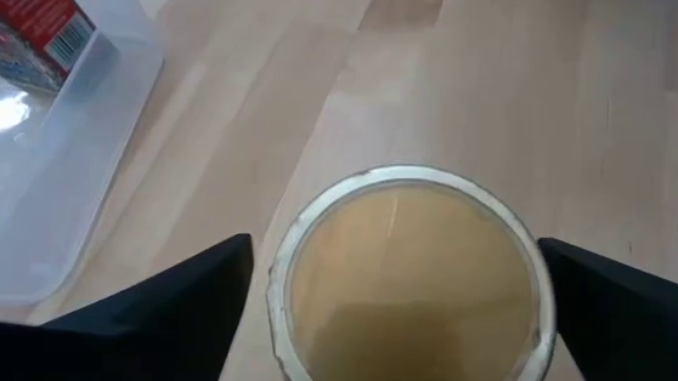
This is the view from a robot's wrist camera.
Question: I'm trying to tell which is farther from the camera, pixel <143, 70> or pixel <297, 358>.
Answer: pixel <143, 70>

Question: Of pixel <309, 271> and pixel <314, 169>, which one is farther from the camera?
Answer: pixel <314, 169>

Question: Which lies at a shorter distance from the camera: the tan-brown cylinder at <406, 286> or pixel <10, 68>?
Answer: the tan-brown cylinder at <406, 286>

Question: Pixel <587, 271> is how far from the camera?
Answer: 8 cm

